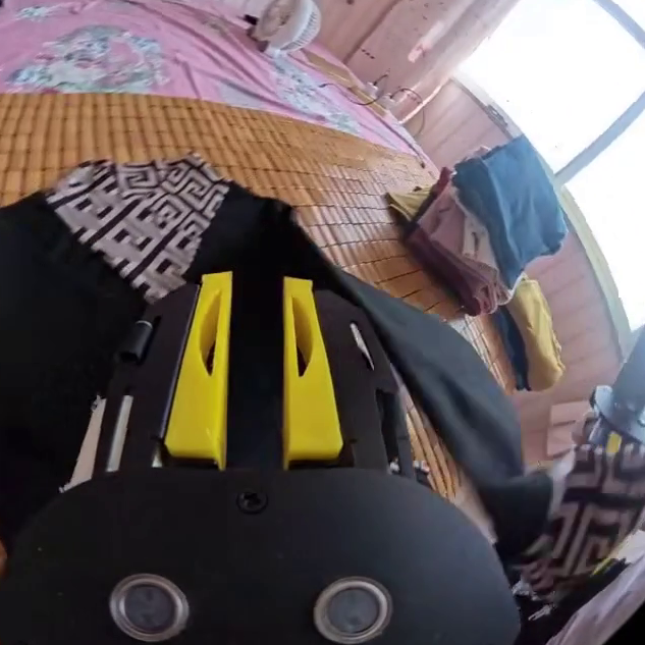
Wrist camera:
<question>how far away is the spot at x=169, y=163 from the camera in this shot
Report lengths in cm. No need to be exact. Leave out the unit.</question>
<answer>28</answer>
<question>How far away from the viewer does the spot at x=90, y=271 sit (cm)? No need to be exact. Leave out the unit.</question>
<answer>19</answer>
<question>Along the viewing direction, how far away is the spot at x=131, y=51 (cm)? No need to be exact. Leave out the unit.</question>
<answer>32</answer>
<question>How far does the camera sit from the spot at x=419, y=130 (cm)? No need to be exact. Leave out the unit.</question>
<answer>134</answer>
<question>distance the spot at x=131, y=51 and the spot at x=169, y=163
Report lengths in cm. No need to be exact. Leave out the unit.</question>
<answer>40</answer>
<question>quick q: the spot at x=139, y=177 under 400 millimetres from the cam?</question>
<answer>yes</answer>
